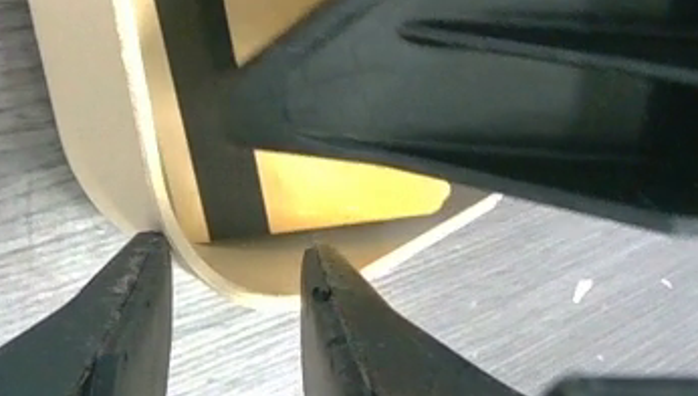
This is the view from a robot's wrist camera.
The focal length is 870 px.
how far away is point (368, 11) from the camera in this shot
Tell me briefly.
Its depth is about 5.4 inches.
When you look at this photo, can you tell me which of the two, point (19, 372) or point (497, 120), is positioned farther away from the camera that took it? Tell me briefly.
Point (497, 120) is deeper.
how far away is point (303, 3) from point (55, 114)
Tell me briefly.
About 2.0 inches apart.
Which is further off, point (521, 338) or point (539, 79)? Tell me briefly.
Farther: point (521, 338)
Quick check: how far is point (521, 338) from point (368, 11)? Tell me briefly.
I get 7.6 inches.
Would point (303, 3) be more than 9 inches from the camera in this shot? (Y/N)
N
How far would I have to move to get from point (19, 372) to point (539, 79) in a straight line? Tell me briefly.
Somewhere around 3.6 inches.
